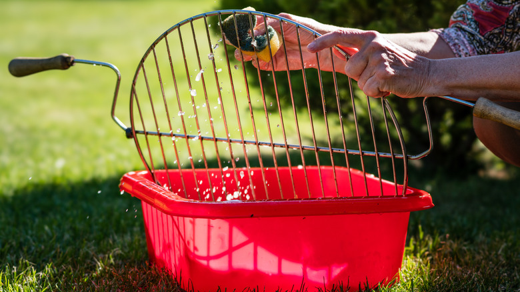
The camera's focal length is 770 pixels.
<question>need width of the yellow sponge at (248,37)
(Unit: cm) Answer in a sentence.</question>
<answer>In reality, the yellow sponge at (248,37) is 7 cm wide.</answer>
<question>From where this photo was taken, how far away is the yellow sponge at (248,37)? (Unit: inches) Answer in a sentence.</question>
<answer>The yellow sponge at (248,37) appears at a camera distance of 44 in.</answer>
